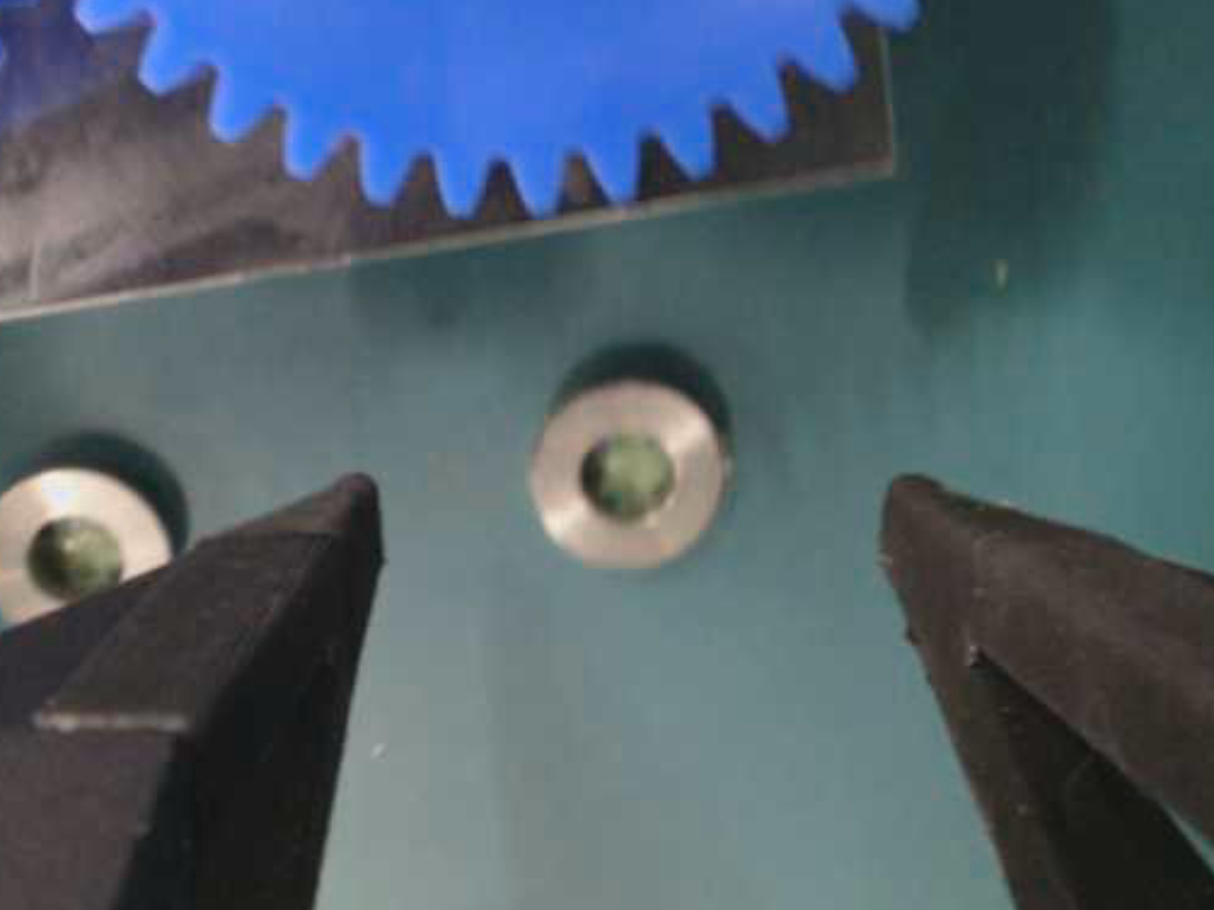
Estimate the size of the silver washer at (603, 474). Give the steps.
Actual size ≈ 2.5 cm
Edges: (533, 474), (729, 474)
Size in the image = 729 − 533 = 196 px
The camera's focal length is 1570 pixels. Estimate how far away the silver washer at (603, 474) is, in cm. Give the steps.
Distance from the camera = focal length × actual size / size in the image = 1570 × 2.5 / 196 = 20.0 cm
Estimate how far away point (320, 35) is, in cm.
12.5
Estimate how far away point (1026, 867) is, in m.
0.13
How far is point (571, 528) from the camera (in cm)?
20.5
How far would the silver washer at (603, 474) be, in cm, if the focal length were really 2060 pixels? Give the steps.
Distance from the camera = focal length × actual size / size in the image = 2060 × 2.5 / 196 = 26.3 cm
